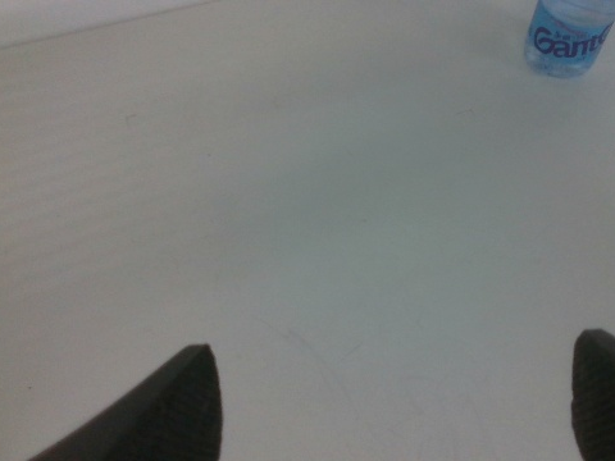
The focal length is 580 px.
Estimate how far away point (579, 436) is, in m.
0.116
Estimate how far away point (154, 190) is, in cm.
45.7
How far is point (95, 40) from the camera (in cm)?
53.2
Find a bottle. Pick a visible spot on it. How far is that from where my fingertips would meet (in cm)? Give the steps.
Where the fingertips would meet: pixel (403, 380), depth ≈ 11.9 cm
Bottle: pixel (572, 23), depth ≈ 45.7 cm
Forward = object depth − fingertip depth = 45.7 − 11.9 = 33.8 cm
Right of the fingertips ≈ 14.3 cm
Down from the fingertips ≈ -19.2 cm
Distance = √(forward² + right² + down²) = √(33.8² + 14.3² + (-19.2)²) = 41.4 cm
